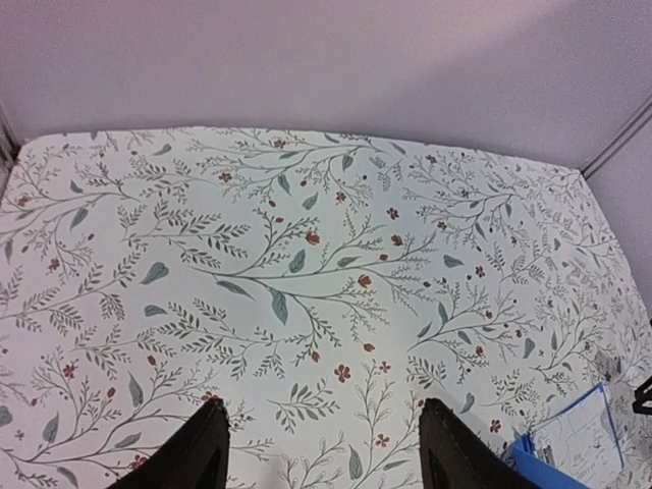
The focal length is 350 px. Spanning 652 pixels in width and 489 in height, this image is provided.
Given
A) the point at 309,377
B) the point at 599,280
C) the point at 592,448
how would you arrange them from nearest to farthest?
the point at 309,377
the point at 592,448
the point at 599,280

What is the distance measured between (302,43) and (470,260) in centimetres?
34.5

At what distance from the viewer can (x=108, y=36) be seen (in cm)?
28.4

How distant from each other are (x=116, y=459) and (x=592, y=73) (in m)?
0.84

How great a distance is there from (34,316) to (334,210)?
357 millimetres

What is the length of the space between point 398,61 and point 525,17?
0.20 metres

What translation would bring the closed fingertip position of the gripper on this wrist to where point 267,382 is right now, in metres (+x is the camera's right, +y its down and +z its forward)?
(-0.051, 0.079, 0.205)

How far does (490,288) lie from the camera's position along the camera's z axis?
1.381 ft

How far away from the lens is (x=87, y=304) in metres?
0.28

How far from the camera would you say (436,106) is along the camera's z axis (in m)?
0.48

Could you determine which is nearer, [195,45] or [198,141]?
[195,45]

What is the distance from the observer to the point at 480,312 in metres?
0.40

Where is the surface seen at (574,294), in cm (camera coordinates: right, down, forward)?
(41.3, 9.2, 46.5)

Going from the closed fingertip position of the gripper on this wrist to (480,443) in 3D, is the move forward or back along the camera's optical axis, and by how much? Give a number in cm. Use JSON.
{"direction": "back", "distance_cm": 2.6}

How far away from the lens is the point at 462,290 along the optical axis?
0.41 m

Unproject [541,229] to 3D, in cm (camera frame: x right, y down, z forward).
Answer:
(37.6, -1.6, 51.7)

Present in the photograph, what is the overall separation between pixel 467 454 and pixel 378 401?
27.6 centimetres

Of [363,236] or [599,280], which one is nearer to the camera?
[363,236]

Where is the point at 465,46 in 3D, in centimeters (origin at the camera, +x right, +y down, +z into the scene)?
(18.9, -25.6, 38.7)

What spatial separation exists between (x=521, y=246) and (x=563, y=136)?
1.053 ft

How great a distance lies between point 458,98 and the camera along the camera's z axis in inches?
18.55

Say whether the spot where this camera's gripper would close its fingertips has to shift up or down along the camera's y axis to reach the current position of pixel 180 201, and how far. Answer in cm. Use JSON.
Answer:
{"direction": "up", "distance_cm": 9.5}

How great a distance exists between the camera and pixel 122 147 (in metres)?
0.38

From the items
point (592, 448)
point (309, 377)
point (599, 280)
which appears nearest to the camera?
point (309, 377)

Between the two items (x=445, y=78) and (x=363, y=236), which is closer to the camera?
(x=363, y=236)

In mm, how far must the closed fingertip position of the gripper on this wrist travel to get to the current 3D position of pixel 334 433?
233

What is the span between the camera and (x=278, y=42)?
0.35m
